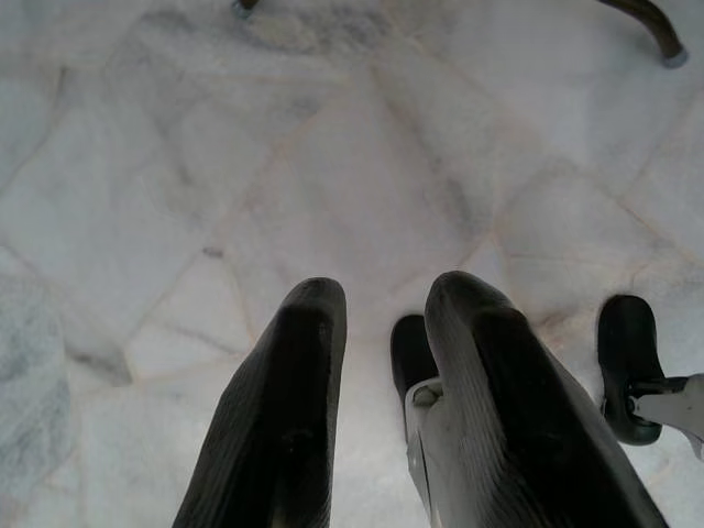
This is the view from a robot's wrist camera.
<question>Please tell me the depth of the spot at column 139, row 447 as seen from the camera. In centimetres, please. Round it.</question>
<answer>67 cm</answer>
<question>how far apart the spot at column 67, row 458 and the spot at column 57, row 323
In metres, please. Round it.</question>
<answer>0.21 m</answer>
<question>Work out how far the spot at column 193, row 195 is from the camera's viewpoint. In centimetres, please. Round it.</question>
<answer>68 cm</answer>
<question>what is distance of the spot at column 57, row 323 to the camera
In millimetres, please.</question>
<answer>691 mm</answer>
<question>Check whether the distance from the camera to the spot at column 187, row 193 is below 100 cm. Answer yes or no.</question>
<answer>Yes</answer>
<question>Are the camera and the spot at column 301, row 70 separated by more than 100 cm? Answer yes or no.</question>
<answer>No</answer>
